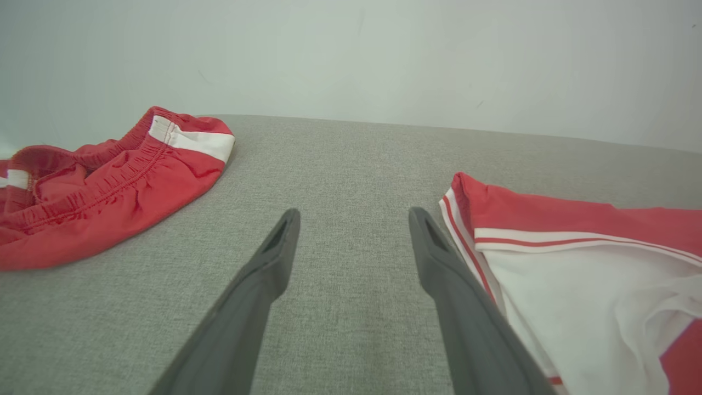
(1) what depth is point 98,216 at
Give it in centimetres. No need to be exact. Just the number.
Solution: 20
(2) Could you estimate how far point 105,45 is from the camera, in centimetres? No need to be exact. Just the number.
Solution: 50
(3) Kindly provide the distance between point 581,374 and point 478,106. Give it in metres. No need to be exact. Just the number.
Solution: 0.54
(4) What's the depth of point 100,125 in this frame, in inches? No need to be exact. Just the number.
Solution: 23
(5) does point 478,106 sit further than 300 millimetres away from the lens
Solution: Yep.
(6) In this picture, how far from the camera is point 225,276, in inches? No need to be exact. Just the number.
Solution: 7
